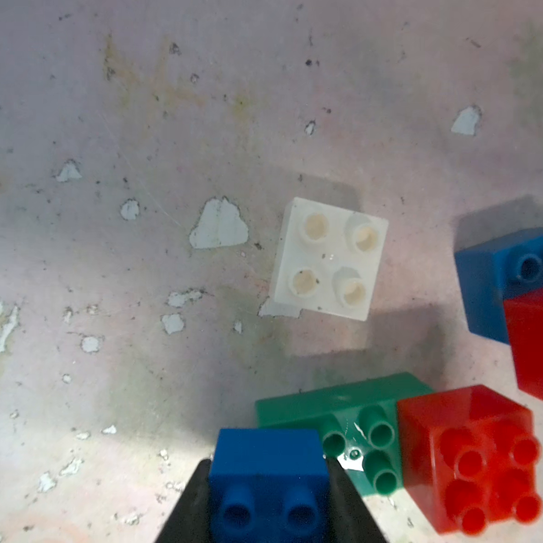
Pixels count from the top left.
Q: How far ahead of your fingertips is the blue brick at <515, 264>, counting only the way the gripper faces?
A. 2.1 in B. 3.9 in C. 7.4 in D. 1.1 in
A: D
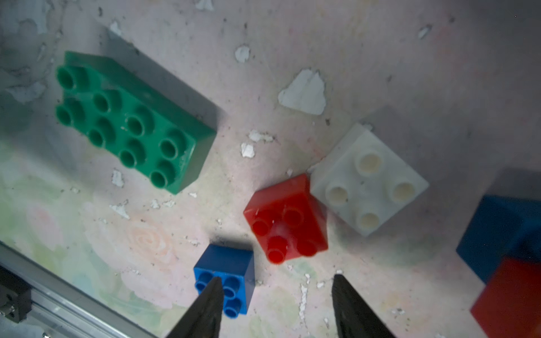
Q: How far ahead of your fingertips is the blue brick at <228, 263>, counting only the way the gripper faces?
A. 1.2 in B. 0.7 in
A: B
